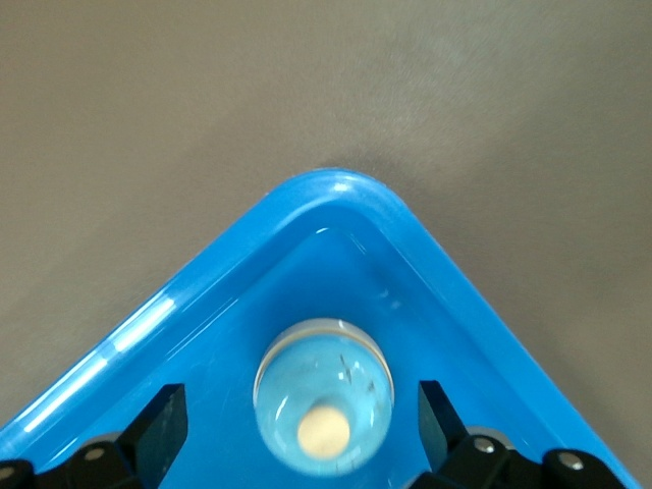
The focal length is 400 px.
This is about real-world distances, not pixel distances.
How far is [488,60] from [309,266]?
12.6cm

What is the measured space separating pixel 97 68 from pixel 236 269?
0.382ft

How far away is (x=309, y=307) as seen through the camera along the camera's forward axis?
185 mm

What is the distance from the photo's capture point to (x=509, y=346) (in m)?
0.160

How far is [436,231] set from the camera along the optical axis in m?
0.186

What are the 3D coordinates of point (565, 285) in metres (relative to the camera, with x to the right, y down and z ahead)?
(0.115, 0.019, 0.189)

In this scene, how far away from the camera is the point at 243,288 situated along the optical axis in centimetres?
17.7

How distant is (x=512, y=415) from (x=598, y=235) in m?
0.095

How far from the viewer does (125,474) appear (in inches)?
3.62

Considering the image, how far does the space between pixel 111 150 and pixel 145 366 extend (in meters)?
0.099

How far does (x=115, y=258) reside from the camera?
0.607ft

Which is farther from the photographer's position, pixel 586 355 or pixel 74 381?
pixel 586 355

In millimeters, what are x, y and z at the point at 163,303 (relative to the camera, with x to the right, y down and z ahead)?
(-63, 22, 151)

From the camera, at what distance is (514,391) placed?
163 mm

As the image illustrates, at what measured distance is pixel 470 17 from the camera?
17.9 cm

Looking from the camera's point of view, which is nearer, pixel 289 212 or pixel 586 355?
pixel 289 212
